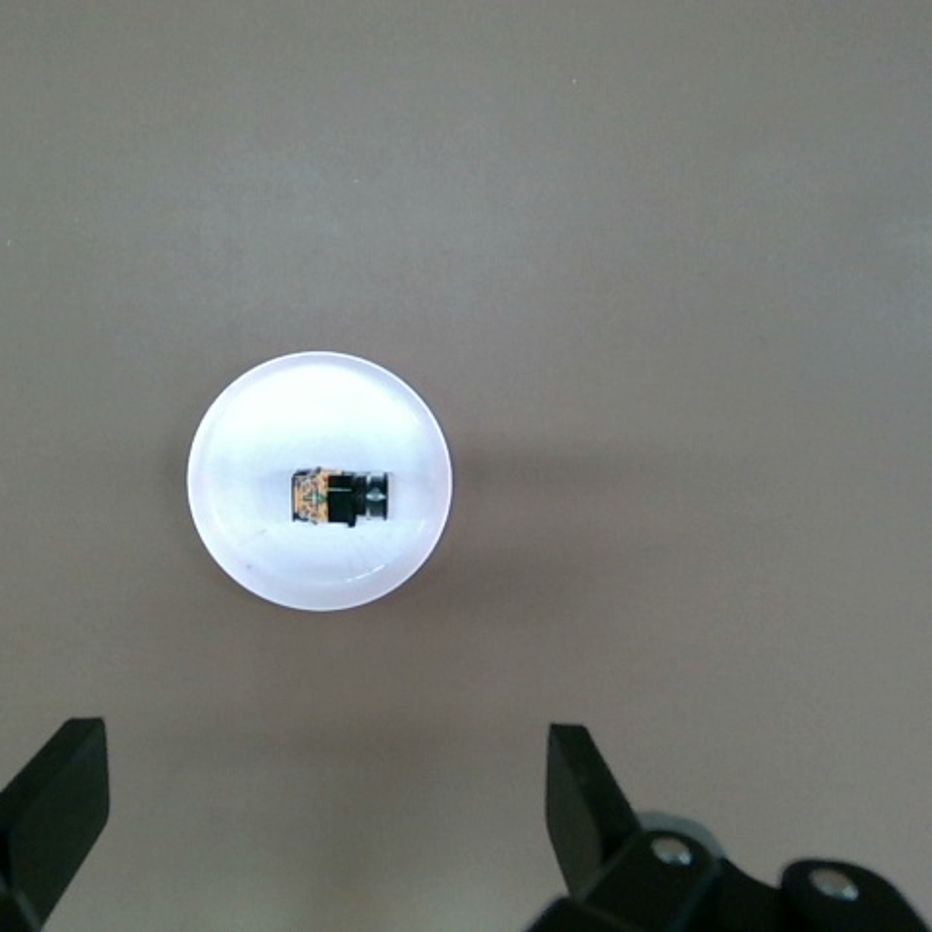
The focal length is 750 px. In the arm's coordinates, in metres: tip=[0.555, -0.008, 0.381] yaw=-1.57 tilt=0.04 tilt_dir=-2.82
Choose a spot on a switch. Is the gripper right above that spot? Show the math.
Switch: at (336, 499)
Spot straight below the gripper: (356, 475)
Offset right in the picture ≈ -0.014 m
Offset up in the picture ≈ -0.015 m
Picture right, in the arm's axes = (cos(yaw), sin(yaw)) = (cos(-1.57), sin(-1.57)) = (0.001, -1.000)
Picture up, in the arm's axes = (-sin(yaw), cos(yaw)) = (1.000, 0.001)
Move = offset right × picture right + offset up × picture up = -0.014 × (0.001, -1.000) + (-0.015) × (1.000, 0.001) = (-0.015, 0.014) m
New position = tip + move = (0.555, -0.008) + (-0.015, 0.014) = (0.540, 0.006) m
Distance to move = √((-0.015)² + 0.014²) = 0.021 m
Lined up (within 0.02 m)? 0.021 ≥ 0.02, so no
